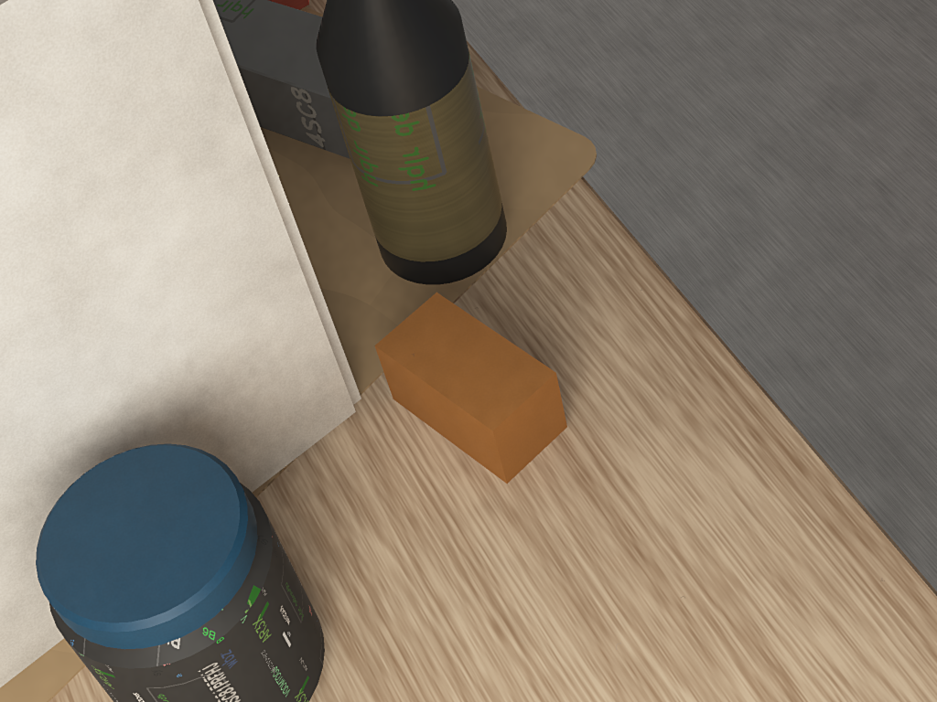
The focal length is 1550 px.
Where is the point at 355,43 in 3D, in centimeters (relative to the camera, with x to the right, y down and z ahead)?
(-4.1, -11.3, 56.7)

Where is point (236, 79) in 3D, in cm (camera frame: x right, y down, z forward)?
(-7.4, -8.7, 49.4)

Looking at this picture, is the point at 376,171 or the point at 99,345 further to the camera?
the point at 376,171

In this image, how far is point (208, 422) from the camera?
0.568 metres

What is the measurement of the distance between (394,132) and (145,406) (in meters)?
0.142

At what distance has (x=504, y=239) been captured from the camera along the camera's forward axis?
66.8 centimetres

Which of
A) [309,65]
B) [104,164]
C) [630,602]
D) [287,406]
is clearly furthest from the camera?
[309,65]

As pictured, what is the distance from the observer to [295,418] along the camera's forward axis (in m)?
0.600

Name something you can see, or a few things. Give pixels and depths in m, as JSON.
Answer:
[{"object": "jar", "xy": [177, 583], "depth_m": 0.472}]

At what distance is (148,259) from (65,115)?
6.6 centimetres

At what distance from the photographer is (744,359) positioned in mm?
1370

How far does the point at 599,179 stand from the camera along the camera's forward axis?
5.046ft

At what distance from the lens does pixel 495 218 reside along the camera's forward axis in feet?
2.138

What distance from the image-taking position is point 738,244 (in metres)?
1.454

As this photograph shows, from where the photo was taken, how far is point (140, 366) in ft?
1.738

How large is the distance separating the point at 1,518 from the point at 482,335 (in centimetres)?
18.8

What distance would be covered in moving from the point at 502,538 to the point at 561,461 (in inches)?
1.57

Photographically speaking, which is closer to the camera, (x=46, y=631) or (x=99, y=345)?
(x=99, y=345)
